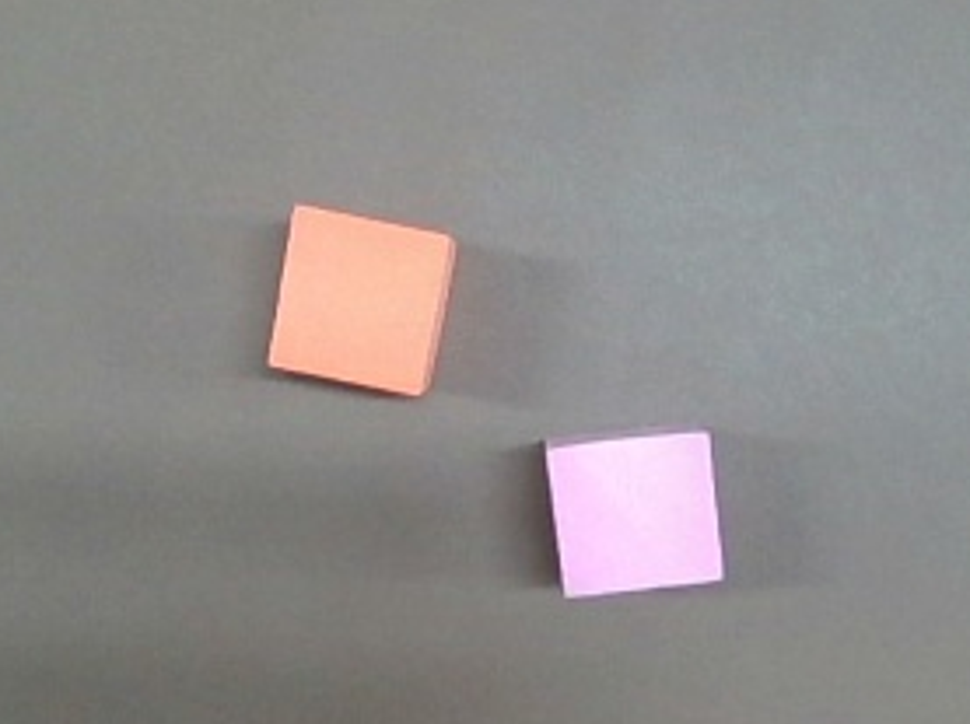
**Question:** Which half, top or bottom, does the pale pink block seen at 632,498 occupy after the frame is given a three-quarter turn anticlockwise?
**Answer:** bottom

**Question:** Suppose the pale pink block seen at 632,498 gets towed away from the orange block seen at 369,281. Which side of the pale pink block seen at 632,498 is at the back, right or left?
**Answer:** left

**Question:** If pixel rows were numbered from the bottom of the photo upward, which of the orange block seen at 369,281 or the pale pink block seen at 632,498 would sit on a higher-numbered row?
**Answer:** the orange block

